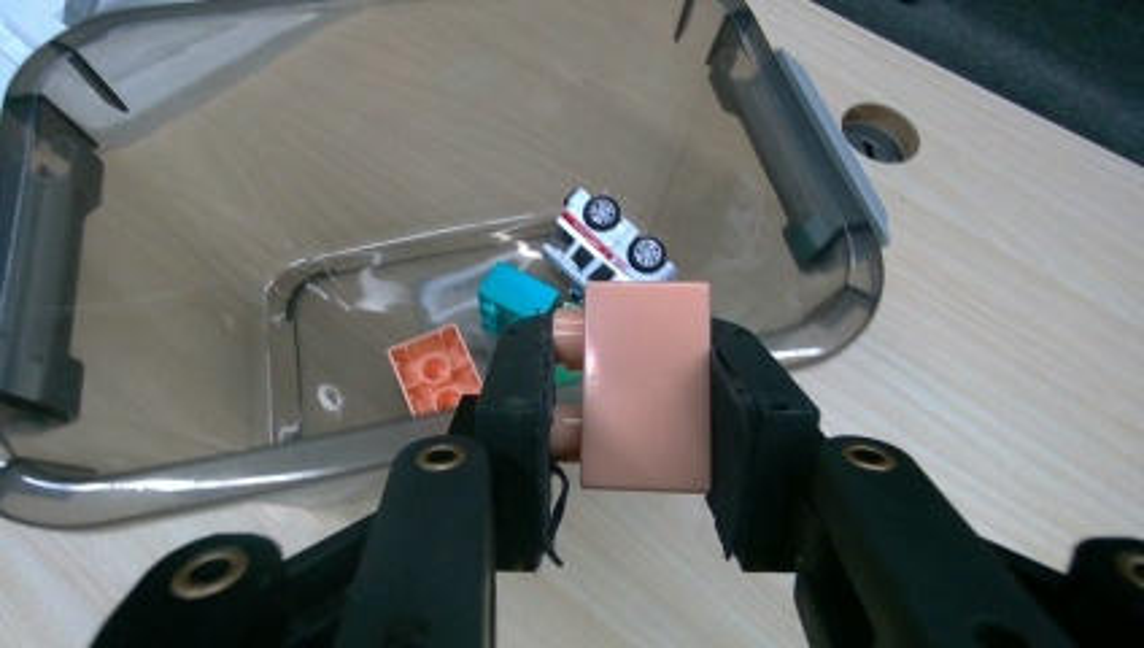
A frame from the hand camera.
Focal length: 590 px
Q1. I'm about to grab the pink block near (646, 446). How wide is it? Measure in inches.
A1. roughly 0.8 inches

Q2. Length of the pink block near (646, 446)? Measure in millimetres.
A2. roughly 34 millimetres

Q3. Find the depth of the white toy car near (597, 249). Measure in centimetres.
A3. roughly 26.5 centimetres

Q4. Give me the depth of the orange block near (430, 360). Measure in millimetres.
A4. roughly 254 millimetres

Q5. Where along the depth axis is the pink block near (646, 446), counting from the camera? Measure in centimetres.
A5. roughly 9.1 centimetres

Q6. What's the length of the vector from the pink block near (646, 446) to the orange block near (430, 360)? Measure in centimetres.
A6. roughly 17.9 centimetres

